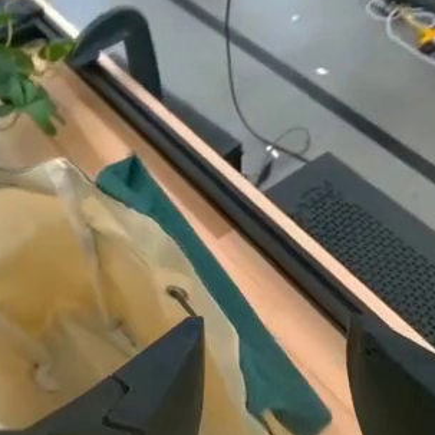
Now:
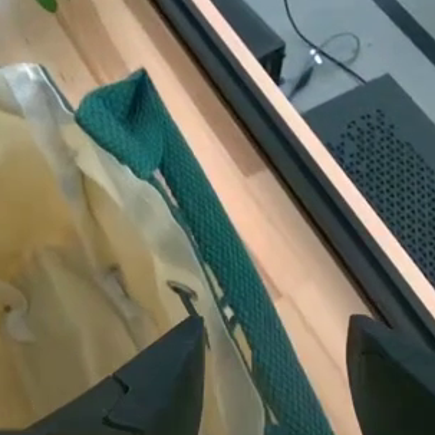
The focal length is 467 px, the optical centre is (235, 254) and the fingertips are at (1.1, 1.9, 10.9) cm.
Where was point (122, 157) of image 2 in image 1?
[128, 202]
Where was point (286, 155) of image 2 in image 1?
[249, 219]
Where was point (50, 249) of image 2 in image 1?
[69, 310]
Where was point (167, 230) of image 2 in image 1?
[163, 244]
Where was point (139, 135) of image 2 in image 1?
[137, 192]
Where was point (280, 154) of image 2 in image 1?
[244, 219]
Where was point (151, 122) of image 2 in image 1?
[143, 185]
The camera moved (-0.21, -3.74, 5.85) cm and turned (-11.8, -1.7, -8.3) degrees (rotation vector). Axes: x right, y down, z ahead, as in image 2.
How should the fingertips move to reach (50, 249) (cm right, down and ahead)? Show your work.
In image 1: (69, 310)
Lens distortion: small
Without the rotation = (69, 310) rotated by (11.8, 1.7, 8.3) degrees = (85, 190)
Shift in y = 190 - 249 = -59 px
Pixels from centre = 190 - 254 = -64 px
Depth = (focal length * move down - pixels from centre * move ahead) / shift = (467 * (-3.74) - (-64) * 5.85) / (-59) = (-1746.58 - (-374.4)) / (-59) = -1372.18 / (-59) = 23.3 cm
Right of the camera = (x - centre x) * depth / focal length = (50 - 235) * 23.3 / 467 = -9.2 cm
Down from the camera = (y - centre y) * depth / focal length = (249 - 254) * 23.3 / 467 = -0.2 cm
Offset = (right, down, depth) - fingertips = (-9.2, -0.2, 23.3) - (1.1, 1.9, 10.9) = (-10.3, -2.1, 12.4) cm
Between the fingers? no
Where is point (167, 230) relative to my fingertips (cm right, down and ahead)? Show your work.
In image 1: (163, 244)
Lens distortion: small
Without the rotation = (163, 244) rotated by (11.8, 1.7, 8.3) degrees = (185, 137)
Shift in y = 137 - 230 = -93 px
Pixels from centre = 137 - 254 = -117 px
Depth = (focal length * move down - pixels from centre * move ahead) / shift = (467 * (-3.74) - (-117) * 5.85) / (-93) = (-1746.58 - (-684.45)) / (-93) = -1062.13 / (-93) = 11.4 cm
Right of the camera = (x - centre x) * depth / focal length = (167 - 235) * 11.4 / 467 = -1.7 cm
Down from the camera = (y - centre y) * depth / focal length = (230 - 254) * 11.4 / 467 = -0.6 cm
Offset = (right, down, depth) - fingertips = (-1.7, -0.6, 11.4) - (1.1, 1.9, 10.9) = (-2.8, -2.5, 0.5) cm
Between the fingers? no
